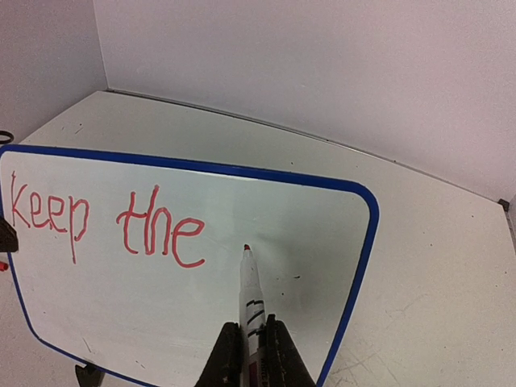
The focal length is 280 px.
- TCP to the marker at pixel [253, 318], side/vertical/depth components? Measure in mm.
- left 2mm, up 7mm, forward 1mm
- Tool tip moves 40mm along its heading. Still short of the board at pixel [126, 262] afterwards? (yes/no)
- yes
- Tell me if the board is further right than the fingers. (yes/no)
- no
